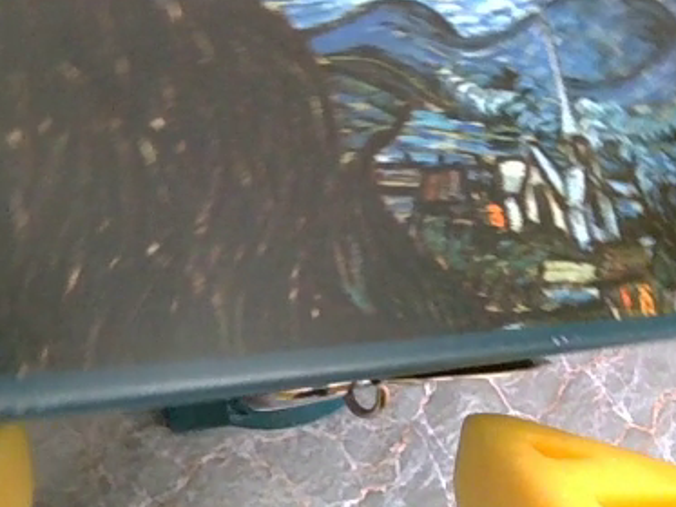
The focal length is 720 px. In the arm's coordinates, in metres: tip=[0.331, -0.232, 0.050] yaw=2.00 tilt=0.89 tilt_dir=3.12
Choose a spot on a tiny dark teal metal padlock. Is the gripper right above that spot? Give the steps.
Tiny dark teal metal padlock: at (252, 413)
Going straight down, the gripper lands at: (142, 442)
Offset right in the image ≈ 0.021 m
Offset up in the image ≈ 0.005 m
Image right, in the arm's axes = (cos(yaw), sin(yaw)) = (cos(2.00), sin(2.00)) = (-0.416, 0.909)
Image up, in the arm's axes = (-sin(yaw), cos(yaw)) = (-0.909, -0.416)
Move = offset right × image right + offset up × image up = 0.021 × (-0.416, 0.909) + 0.005 × (-0.909, -0.416) = (-0.013, 0.017) m
Goal = tip + move = (0.331, -0.232) + (-0.013, 0.017) = (0.318, -0.215) m
Distance to move = √((-0.013)² + 0.017²) = 0.021 m
Lined up (within 0.02 m)? 0.021 ≥ 0.02, so no
